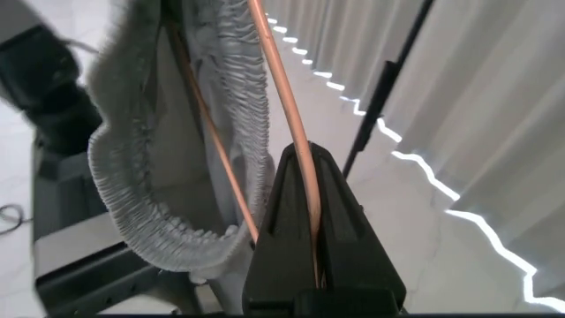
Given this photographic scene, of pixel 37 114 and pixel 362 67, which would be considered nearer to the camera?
pixel 37 114

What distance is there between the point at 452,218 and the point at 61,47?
149.0 centimetres

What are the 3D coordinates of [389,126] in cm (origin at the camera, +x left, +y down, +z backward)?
(-64.3, -19.4, -167.0)

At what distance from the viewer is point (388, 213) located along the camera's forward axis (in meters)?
1.305

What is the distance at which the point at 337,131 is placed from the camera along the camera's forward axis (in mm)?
1654

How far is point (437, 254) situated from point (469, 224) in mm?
256

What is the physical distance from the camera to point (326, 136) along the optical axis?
1.618 m

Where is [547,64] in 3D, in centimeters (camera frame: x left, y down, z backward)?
(-88.9, -31.5, -93.3)

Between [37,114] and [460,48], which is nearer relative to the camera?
[37,114]

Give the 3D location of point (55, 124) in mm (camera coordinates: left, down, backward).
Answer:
(306, -49, -385)

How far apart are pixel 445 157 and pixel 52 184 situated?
58.85 inches

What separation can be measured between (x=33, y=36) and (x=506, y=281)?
1.562 meters

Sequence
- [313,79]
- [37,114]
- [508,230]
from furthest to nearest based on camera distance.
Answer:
[313,79] → [508,230] → [37,114]

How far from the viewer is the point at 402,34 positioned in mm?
1411

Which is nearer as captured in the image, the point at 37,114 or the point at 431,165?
the point at 37,114

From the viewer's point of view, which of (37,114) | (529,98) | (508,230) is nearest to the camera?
(37,114)

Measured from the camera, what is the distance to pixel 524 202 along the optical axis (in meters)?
1.104

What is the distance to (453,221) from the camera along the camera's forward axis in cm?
129.5

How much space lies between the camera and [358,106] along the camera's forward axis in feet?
5.908

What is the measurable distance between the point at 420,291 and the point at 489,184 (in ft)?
1.784

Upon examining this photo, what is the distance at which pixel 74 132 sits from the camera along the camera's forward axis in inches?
15.88

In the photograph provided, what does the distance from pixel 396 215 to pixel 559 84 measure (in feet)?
2.408

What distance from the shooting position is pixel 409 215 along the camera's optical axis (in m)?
1.305
